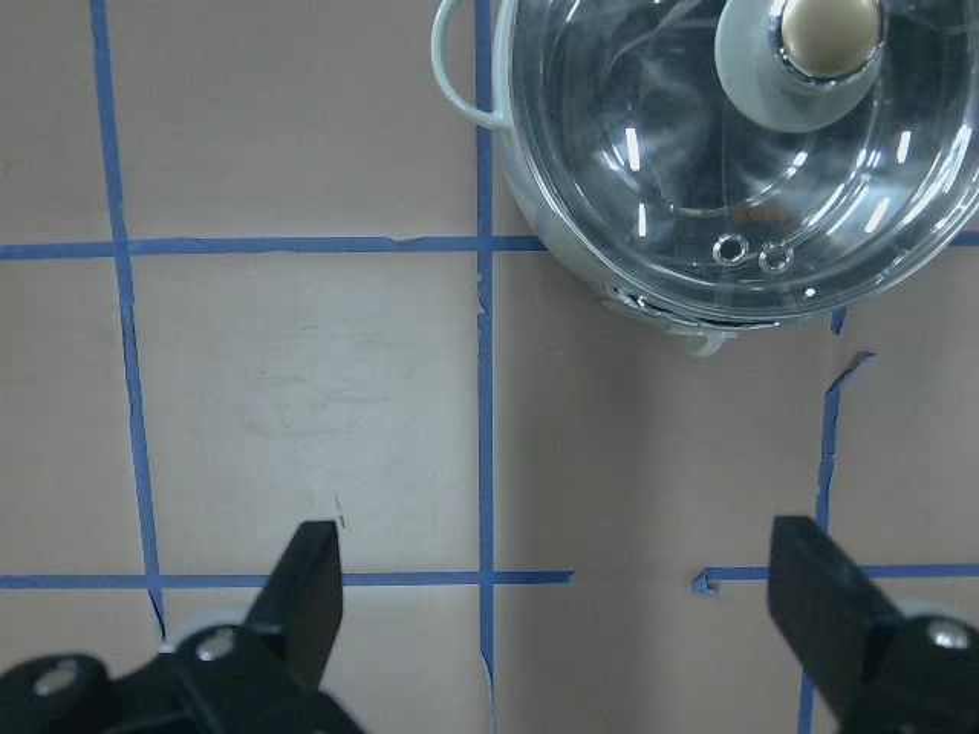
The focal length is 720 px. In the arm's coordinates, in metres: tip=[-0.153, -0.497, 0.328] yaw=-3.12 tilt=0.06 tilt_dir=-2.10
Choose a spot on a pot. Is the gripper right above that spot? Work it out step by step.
Pot: at (739, 164)
Going straight down, the gripper lands at: (515, 348)
Gap right in the picture ~ 0.127 m
Gap up in the picture ~ 0.111 m
Picture right, in the arm's axes = (cos(yaw), sin(yaw)) = (cos(-3.12), sin(-3.12)) = (-1.000, -0.022)
Picture up, in the arm's axes = (-sin(yaw), cos(yaw)) = (0.022, -1.000)
Move = gap right * picture right + gap up * picture up = 0.127 * (-1.000, -0.022) + 0.111 * (0.022, -1.000) = (-0.125, -0.114) m
Target = tip + move = (-0.153, -0.497) + (-0.125, -0.114) = (-0.278, -0.611) m
Length of the move = sqrt((-0.125)**2 + (-0.114)**2) = 0.169 m
Lined up (within 0.02 m)? 0.169 >= 0.02, so no
